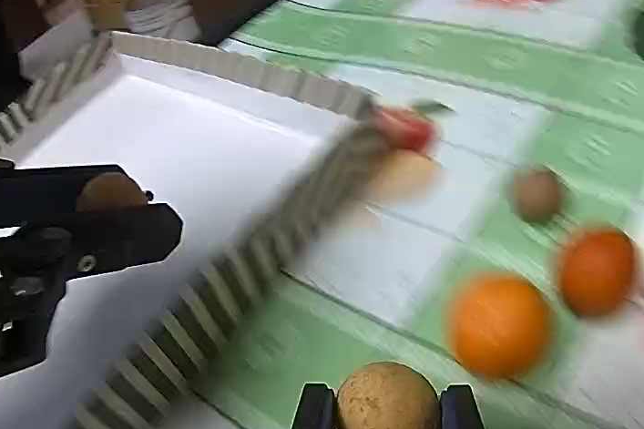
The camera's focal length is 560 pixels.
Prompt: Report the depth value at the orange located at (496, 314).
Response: Roughly 16.2 cm.

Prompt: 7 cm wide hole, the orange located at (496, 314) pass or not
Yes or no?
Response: Yes.

